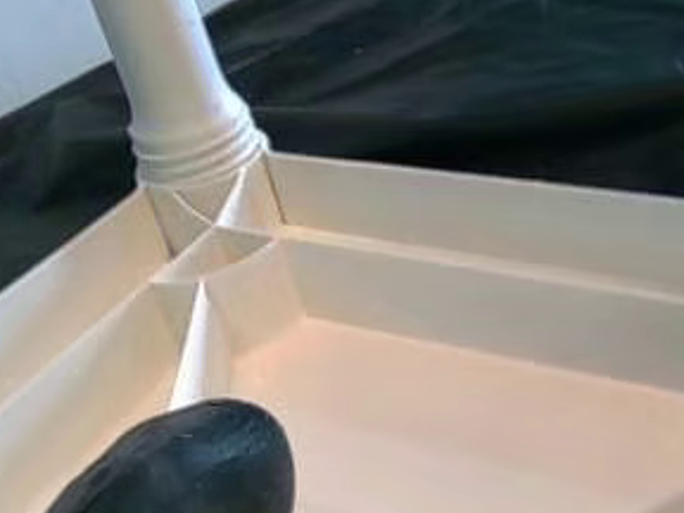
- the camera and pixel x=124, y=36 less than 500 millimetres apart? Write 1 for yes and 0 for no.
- 1
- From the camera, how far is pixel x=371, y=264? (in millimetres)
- Roughly 281 millimetres.
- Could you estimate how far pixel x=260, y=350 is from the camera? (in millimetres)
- Roughly 292 millimetres from the viewpoint.
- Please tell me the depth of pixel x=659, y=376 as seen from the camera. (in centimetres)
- The depth is 23.1 centimetres.
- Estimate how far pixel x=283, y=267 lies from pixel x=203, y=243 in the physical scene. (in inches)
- approx 1.2 inches
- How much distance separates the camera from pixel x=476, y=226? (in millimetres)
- It's about 285 millimetres away.
